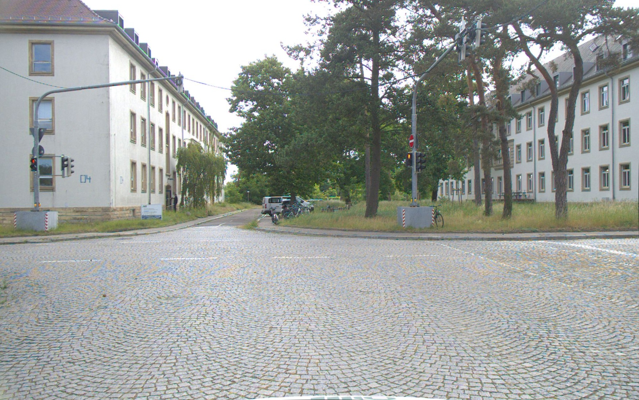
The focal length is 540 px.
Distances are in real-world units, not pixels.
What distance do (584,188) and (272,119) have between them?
31.1m

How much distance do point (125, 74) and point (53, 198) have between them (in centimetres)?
963

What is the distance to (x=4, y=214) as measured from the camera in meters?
34.0

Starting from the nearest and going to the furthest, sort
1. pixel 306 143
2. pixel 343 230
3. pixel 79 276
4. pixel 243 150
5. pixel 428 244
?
pixel 79 276 → pixel 428 244 → pixel 343 230 → pixel 306 143 → pixel 243 150

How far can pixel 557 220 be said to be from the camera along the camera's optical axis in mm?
23838

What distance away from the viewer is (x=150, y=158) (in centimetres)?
4475

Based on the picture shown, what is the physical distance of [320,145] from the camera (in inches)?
1074

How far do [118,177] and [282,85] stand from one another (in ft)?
59.1

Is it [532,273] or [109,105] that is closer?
[532,273]

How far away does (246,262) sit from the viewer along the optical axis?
12859 mm

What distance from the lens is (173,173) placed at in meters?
53.7

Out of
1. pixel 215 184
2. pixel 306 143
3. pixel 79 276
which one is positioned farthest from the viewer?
pixel 215 184

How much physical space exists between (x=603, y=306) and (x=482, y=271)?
12.3 ft

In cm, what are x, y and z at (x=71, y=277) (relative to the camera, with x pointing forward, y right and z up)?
(1084, -510, -155)

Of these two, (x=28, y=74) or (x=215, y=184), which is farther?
(x=215, y=184)

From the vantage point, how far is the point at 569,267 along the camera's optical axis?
12131mm

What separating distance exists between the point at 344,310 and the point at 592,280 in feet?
19.3

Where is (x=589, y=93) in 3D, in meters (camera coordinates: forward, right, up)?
(50.84, 25.04, 9.33)

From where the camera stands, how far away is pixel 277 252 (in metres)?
15.4

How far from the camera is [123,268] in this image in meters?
12.3

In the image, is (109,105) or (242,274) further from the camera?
(109,105)

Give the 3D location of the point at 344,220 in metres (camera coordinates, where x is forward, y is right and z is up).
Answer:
(29.73, 1.09, -1.24)

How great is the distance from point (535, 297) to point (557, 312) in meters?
1.13
